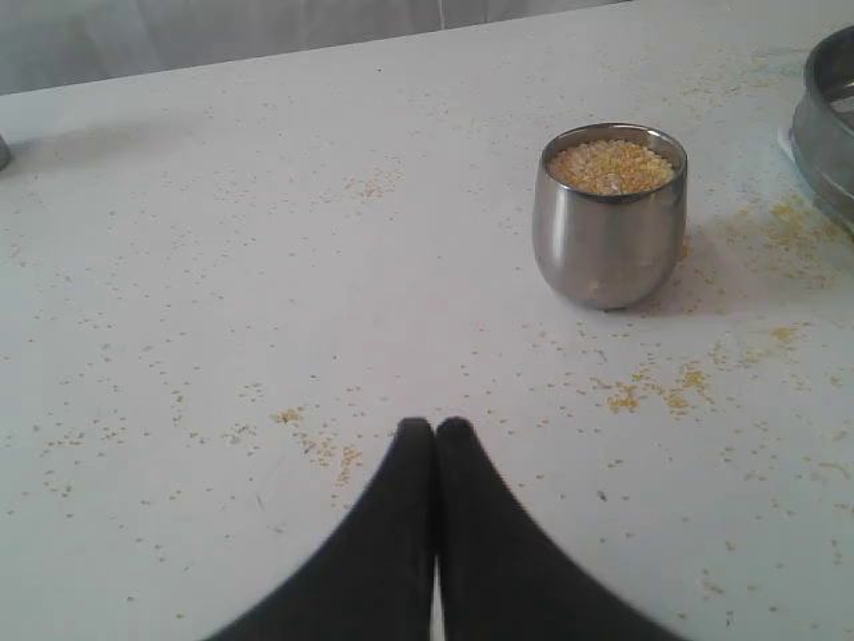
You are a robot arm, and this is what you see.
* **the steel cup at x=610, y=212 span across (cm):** 7.0
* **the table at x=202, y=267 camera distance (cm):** 41.3
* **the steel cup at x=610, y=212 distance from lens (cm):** 29.0
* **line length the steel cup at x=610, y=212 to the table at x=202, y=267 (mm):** 254
